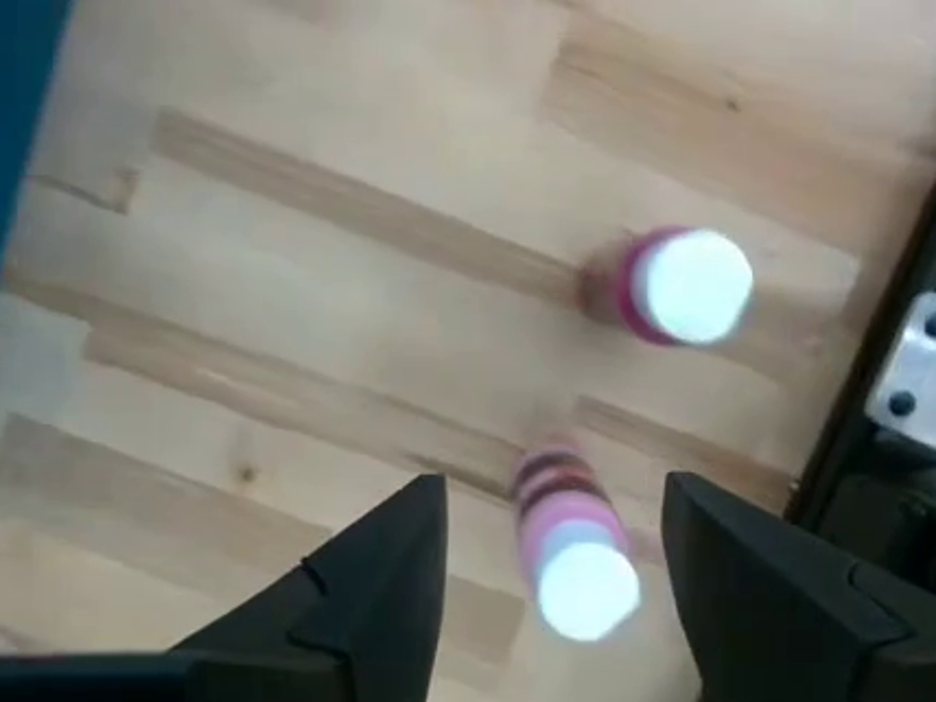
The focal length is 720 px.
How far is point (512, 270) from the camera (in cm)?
27.2
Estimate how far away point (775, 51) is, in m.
0.262
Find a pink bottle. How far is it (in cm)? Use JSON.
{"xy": [578, 567], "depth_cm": 18.5}
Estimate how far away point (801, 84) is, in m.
0.264
